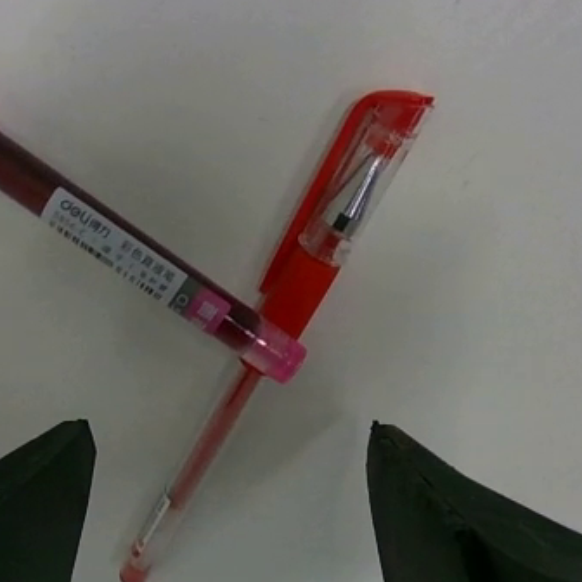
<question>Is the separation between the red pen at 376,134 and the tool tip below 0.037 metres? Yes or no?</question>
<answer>no</answer>
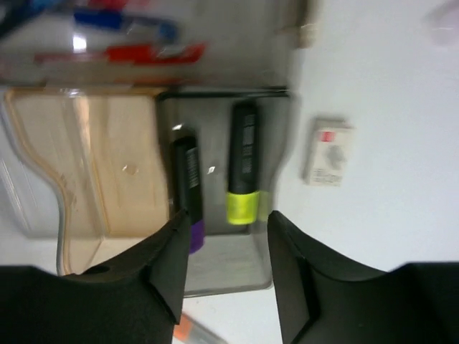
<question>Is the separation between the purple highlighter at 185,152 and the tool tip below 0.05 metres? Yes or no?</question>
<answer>no</answer>
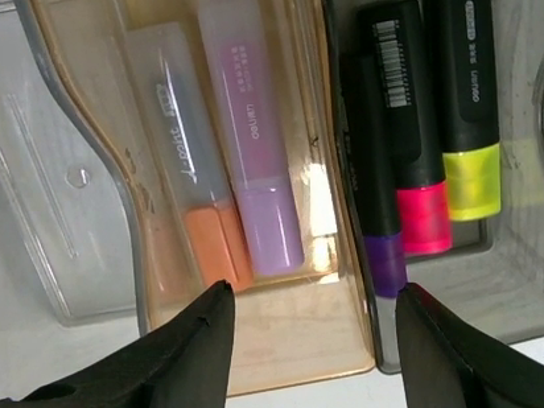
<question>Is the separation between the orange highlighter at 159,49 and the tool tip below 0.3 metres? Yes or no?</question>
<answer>yes</answer>
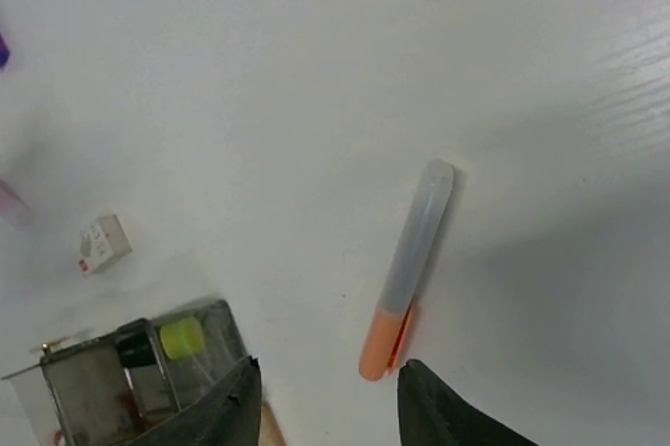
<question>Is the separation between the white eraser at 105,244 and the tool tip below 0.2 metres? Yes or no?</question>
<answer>no</answer>
